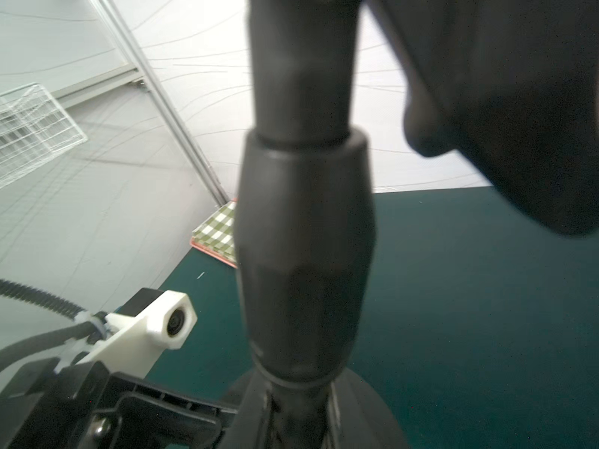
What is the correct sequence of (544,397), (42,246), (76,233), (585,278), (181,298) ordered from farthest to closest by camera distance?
1. (76,233)
2. (42,246)
3. (585,278)
4. (544,397)
5. (181,298)

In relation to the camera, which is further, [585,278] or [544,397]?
[585,278]

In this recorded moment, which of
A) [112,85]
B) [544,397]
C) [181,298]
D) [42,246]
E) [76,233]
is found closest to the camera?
[181,298]

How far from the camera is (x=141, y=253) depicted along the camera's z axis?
0.61 m

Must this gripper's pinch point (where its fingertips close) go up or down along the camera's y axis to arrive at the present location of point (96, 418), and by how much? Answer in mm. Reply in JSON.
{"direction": "down", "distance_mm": 39}

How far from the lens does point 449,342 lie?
317mm

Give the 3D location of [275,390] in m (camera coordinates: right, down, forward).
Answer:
(-0.006, 0.038, 0.062)

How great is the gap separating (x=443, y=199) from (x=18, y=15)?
83.7 cm

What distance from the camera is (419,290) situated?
0.38 metres

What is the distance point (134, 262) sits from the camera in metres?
0.60

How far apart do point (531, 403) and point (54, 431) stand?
1.238ft

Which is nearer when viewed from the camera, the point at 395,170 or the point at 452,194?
the point at 452,194

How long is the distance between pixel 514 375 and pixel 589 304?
4.90 inches

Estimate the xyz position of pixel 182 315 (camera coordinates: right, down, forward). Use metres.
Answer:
(-0.095, 0.069, 0.203)

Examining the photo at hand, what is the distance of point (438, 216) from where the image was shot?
46.8 cm

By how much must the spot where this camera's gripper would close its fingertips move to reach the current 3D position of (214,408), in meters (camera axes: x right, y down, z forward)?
(-0.046, 0.046, 0.045)

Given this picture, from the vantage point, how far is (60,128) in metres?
0.44

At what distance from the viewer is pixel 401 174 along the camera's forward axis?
21.04 inches

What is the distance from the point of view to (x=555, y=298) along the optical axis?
1.031 feet

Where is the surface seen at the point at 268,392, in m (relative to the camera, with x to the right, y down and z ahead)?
(-0.008, 0.042, 0.067)

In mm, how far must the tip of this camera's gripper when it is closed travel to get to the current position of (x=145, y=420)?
100

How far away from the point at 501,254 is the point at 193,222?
27.94 inches

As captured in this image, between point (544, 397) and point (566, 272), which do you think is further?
point (566, 272)

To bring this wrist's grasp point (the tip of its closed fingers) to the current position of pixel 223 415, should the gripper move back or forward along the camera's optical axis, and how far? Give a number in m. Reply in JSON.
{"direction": "forward", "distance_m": 0.045}

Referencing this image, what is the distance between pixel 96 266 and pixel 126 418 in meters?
0.54

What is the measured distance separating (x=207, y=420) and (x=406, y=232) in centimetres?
42.2

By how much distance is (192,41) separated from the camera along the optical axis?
52.1cm
